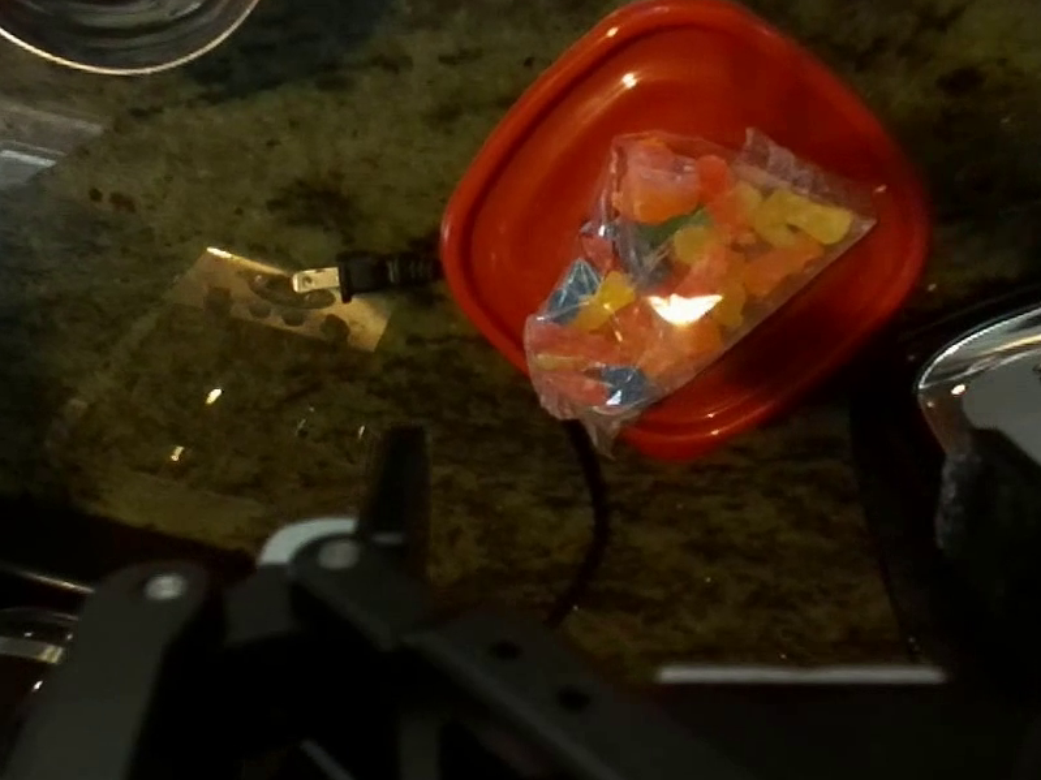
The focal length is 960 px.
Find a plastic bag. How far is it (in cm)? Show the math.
Position in the image: (718, 225)
Edge pixels: (529, 368), (783, 149)
Span in pixels = sqrt((783 - 529)^2 + (368 - 149)^2) = 335 px
True span: about 11.4 cm
Depth = focal length * true span / span in pixels = 960 * 11.4 / 335 = 32.7 cm
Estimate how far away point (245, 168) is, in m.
0.37
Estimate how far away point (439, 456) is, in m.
0.43
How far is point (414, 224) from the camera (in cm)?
37.3
